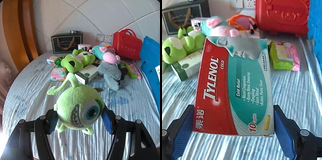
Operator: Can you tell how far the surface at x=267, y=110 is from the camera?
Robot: Roughly 108 mm
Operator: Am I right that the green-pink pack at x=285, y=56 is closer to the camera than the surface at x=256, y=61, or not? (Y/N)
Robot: N
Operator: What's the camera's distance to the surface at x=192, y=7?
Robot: Roughly 557 mm
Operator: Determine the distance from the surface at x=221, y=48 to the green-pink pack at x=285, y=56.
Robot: Roughly 362 mm
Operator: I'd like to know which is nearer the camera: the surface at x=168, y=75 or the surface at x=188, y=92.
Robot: The surface at x=188, y=92
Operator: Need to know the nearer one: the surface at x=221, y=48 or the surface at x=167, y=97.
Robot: The surface at x=221, y=48
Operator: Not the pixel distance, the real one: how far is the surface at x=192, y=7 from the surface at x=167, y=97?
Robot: Roughly 473 mm
